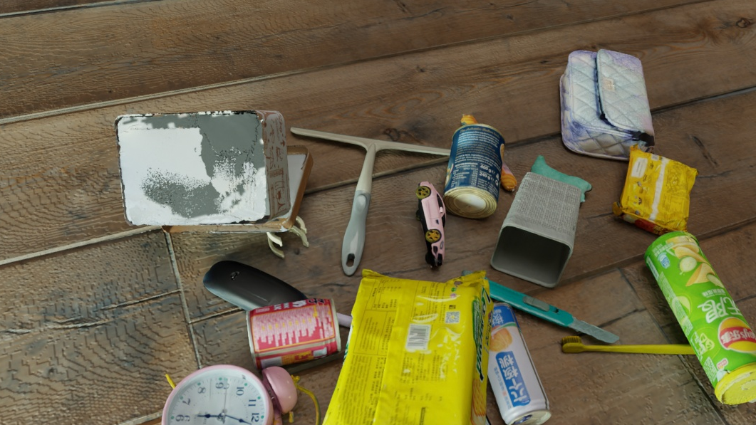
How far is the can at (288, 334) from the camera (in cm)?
71.6
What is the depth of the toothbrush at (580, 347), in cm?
79.0
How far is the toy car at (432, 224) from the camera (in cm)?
84.5
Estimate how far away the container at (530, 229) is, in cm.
84.3
